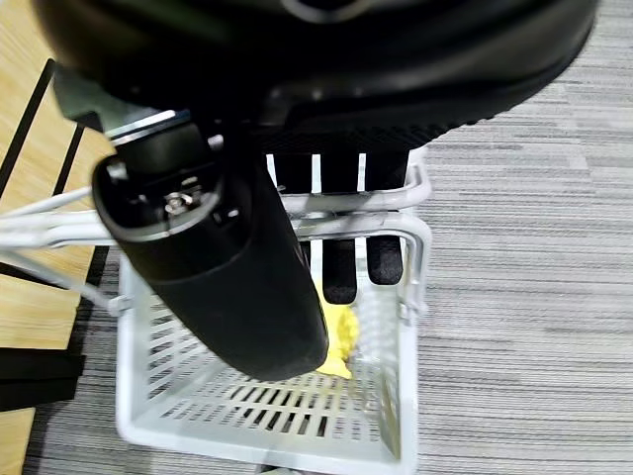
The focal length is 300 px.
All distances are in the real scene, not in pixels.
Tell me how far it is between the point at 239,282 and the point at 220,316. Roughly 1.1 centimeters.
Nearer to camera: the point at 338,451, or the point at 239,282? Going with the point at 239,282.
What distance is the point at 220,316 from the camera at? I'd estimate 6.9 centimeters.
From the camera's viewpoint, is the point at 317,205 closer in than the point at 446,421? Yes.
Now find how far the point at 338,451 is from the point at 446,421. I'd say 38.4 centimeters.
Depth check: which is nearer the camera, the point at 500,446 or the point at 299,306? The point at 299,306 is nearer the lens.
